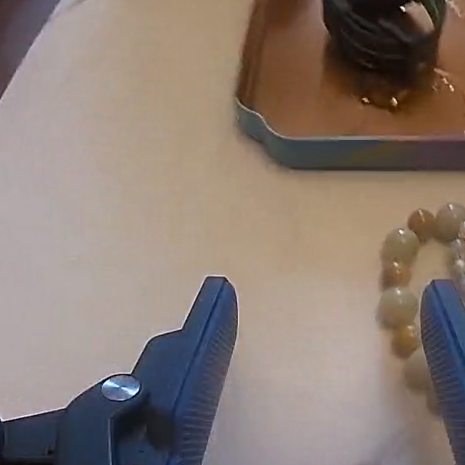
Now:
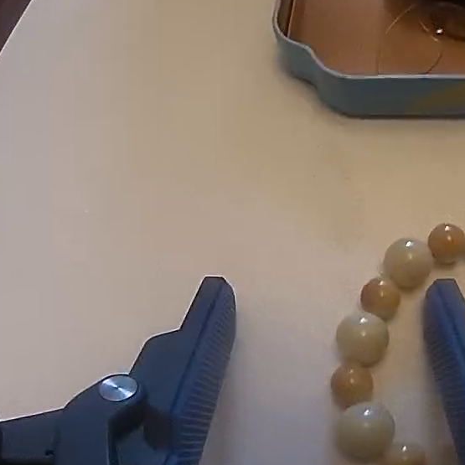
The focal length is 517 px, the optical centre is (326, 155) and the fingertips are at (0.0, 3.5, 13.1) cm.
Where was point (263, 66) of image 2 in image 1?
[223, 127]
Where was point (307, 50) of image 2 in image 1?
[259, 117]
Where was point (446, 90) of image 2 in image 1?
[370, 149]
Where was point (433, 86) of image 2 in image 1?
[359, 146]
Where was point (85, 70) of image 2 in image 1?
[78, 123]
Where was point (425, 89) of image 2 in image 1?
[352, 148]
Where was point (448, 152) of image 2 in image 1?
[369, 195]
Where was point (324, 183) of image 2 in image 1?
[273, 221]
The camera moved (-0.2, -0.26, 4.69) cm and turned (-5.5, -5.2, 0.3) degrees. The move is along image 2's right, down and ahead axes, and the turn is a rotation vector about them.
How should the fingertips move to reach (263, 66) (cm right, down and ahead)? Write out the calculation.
In image 1: (223, 127)
Lens distortion: small
Corrected for the turn = (223, 127) rotated by (5.5, 5.2, -0.3) degrees = (270, 78)
Disparity in y = 78 - 66 = 12 px
Pixels from centre = 78 - 155 = -77 px
Depth = (focal length * move down - pixels from centre * move ahead) / disparity = (517 * (-0.26) - (-77) * 4.69) / 12 = (-134.42 - (-361.13)) / 12 = 226.71 / 12 = 18.9 cm
Right of the camera = (x - centre x) * depth / focal length = (263 - 326) * 18.9 / 517 = -2.3 cm
Down from the camera = (y - centre y) * depth / focal length = (66 - 155) * 18.9 / 517 = -3.3 cm
From the fingertips = (right, down, depth) - fingertips = (-2.3, -3.3, 18.9) - (0.0, 3.5, 13.1) = (-2.3, -6.8, 5.8) cm
Between the fingers? no
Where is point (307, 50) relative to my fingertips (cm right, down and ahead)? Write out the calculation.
In image 1: (259, 117)
Lens distortion: small
Corrected for the turn = (259, 117) rotated by (5.5, 5.2, -0.3) degrees = (305, 67)
Disparity in y = 67 - 50 = 17 px
Pixels from centre = 67 - 155 = -88 px
Depth = (focal length * move down - pixels from centre * move ahead) / disparity = (517 * (-0.26) - (-88) * 4.69) / 17 = (-134.42 - (-412.72)) / 17 = 278.3 / 17 = 16.4 cm
Right of the camera = (x - centre x) * depth / focal length = (307 - 326) * 16.4 / 517 = -0.6 cm
Down from the camera = (y - centre y) * depth / focal length = (50 - 155) * 16.4 / 517 = -3.3 cm
From the fingertips = (right, down, depth) - fingertips = (-0.6, -3.3, 16.4) - (0.0, 3.5, 13.1) = (-0.6, -6.8, 3.3) cm
Between the fingers? no
